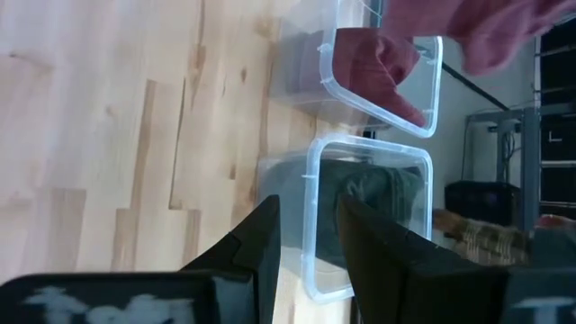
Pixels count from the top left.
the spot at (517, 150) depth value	2805 millimeters
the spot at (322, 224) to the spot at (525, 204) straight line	2727 millimeters
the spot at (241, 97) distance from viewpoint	430 millimeters
